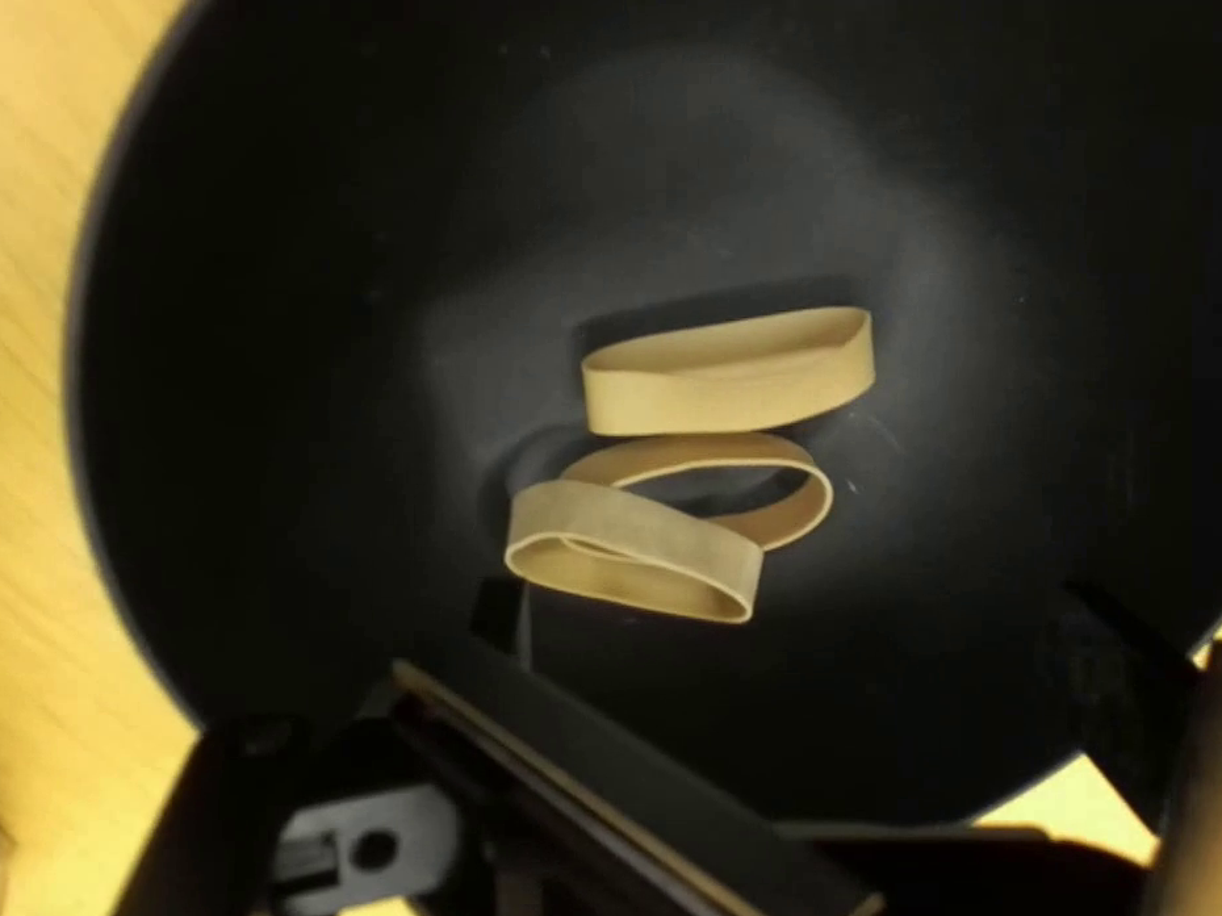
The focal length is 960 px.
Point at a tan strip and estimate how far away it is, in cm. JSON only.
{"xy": [757, 372], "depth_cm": 17.8}
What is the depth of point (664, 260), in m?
0.18
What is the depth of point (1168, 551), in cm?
16.1
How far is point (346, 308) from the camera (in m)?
0.16
